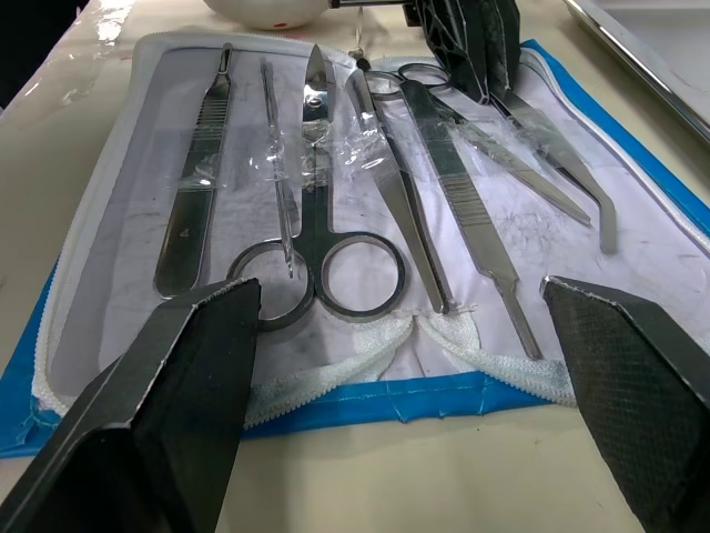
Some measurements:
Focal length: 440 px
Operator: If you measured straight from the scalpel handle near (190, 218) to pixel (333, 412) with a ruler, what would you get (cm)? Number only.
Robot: 6.5
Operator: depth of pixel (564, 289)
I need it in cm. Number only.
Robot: 9.4
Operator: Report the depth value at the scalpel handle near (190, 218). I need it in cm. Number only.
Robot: 11.5
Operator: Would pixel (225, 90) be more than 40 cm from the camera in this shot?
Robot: no
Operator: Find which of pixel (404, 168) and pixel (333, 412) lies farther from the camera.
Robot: pixel (404, 168)
